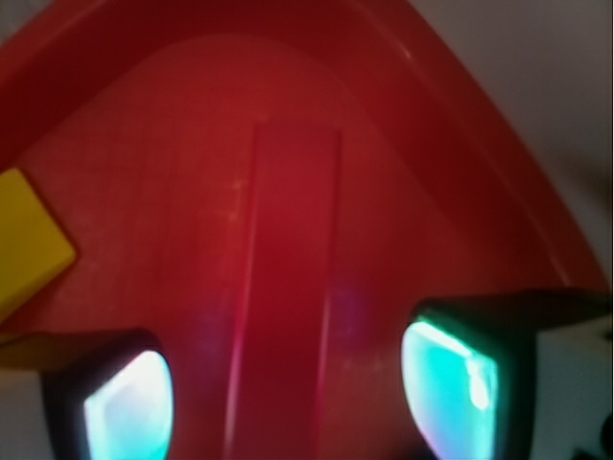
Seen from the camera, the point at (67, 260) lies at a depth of 85 mm.
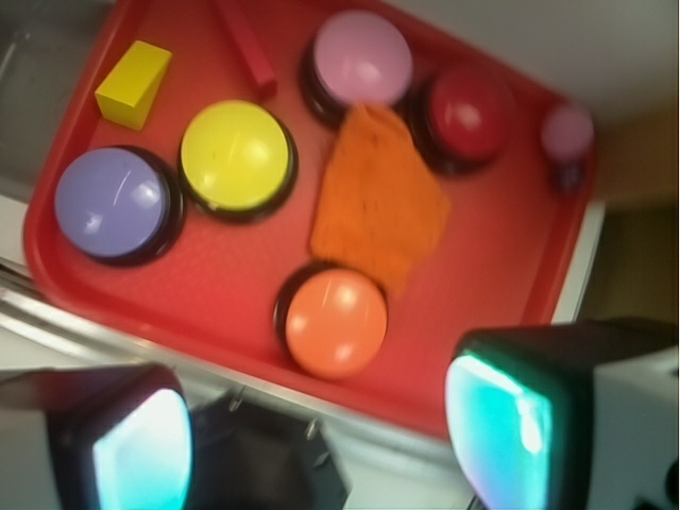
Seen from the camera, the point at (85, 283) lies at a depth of 248 mm.
